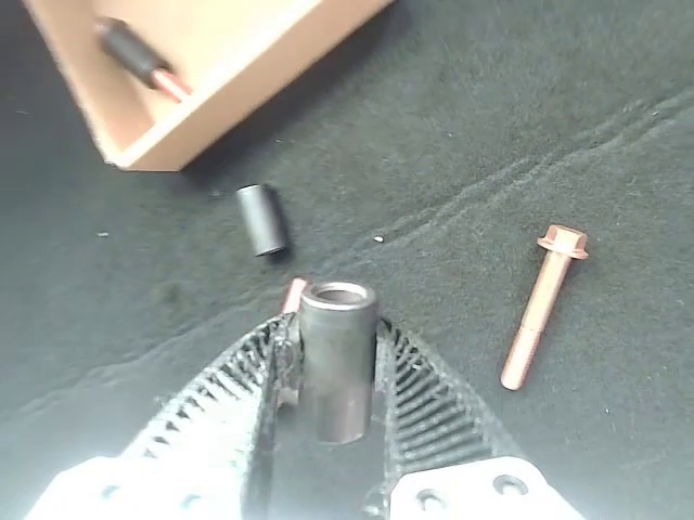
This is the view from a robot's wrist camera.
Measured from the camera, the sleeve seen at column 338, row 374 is 11.9 centimeters away.
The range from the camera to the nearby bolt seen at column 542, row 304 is 21.4 centimeters.
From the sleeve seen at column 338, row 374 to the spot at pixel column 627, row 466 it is 17.2 centimeters.
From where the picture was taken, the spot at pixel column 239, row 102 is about 24.2 centimeters away.
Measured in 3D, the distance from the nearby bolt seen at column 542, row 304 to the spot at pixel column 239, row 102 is 17.0 centimeters.
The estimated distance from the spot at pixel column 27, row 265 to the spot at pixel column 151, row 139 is 17.9 centimeters.
